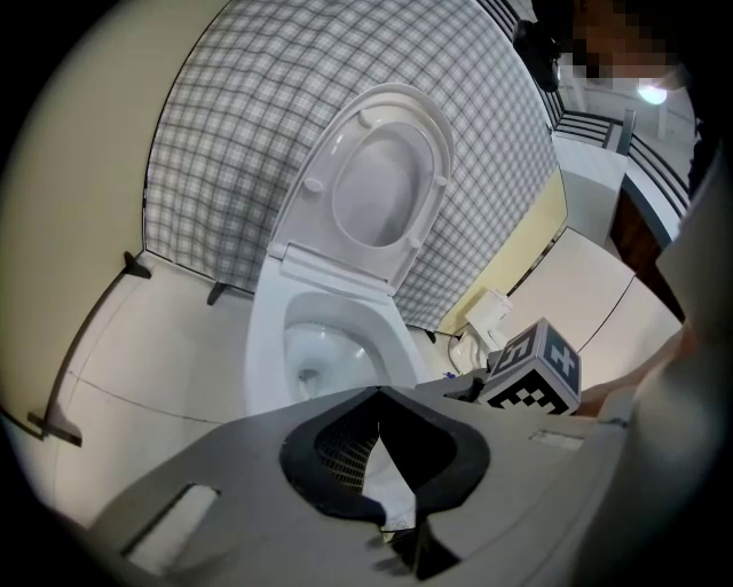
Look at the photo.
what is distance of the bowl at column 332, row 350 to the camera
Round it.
18 inches
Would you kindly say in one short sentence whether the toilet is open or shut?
The toilet is open, with its lid and seat raised.
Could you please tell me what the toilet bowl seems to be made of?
White glazed ceramic
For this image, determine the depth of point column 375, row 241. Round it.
19 inches
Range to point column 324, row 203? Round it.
13 inches
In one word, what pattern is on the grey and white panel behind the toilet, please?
Plaid
